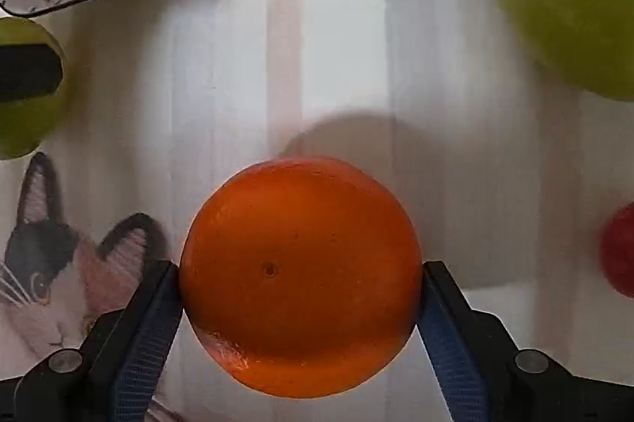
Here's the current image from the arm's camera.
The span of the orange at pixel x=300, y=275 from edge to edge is 0.054 metres.
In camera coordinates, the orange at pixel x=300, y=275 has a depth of 0.090 metres.
